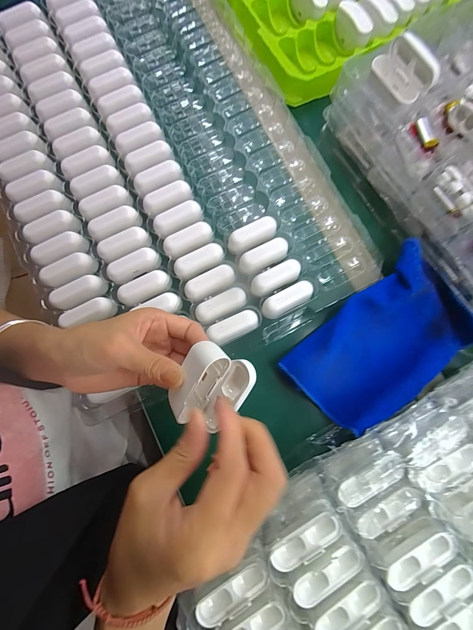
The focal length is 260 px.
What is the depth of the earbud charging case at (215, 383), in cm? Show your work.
Endpoints: (219, 346), (179, 424)
Actual size ~ 6.5 cm
Apparent size = sqrt((219 - 179)**2 + (424 - 346)**2) = 88 px
Distance = focal length * actual size / apparent size = 260 * 6.5 / 88 = 19.2 cm
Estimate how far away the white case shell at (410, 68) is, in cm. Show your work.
Endpoints: (390, 44), (431, 88)
Actual size ~ 6.4 cm
Apparent size = sqrt((431 - 390)**2 + (88 - 44)**2) = 60 px
Distance = focal length * actual size / apparent size = 260 * 6.4 / 60 = 27.7 cm
